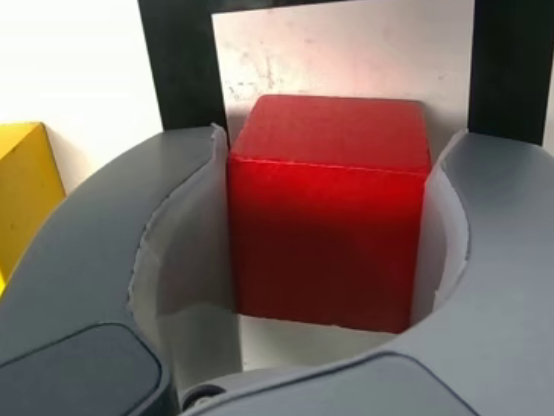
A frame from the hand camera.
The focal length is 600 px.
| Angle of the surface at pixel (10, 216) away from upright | 1 deg |
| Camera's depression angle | 58 deg |
